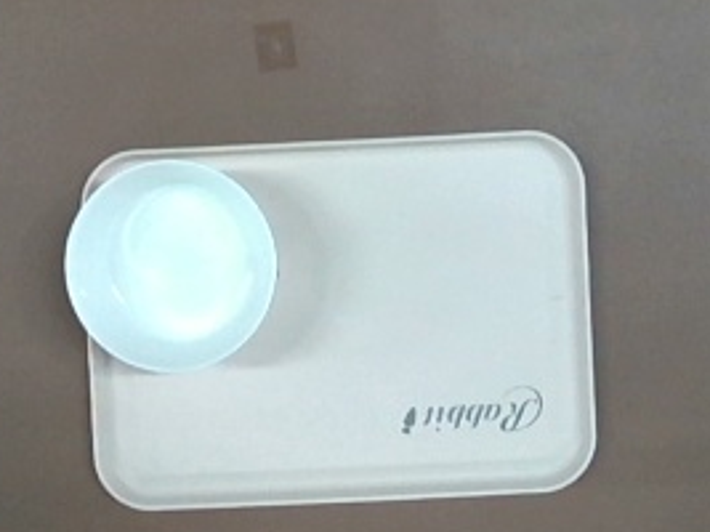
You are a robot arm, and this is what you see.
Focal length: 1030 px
Q1. Is the bowl at (171, 243) small enough across to fit a 16 cm opening?
A1. Yes

Q2. Give me the direct distance from the tray at (421, 357) to the bowl at (171, 243). Tell me briefly.
A2. Around 16.8 cm.

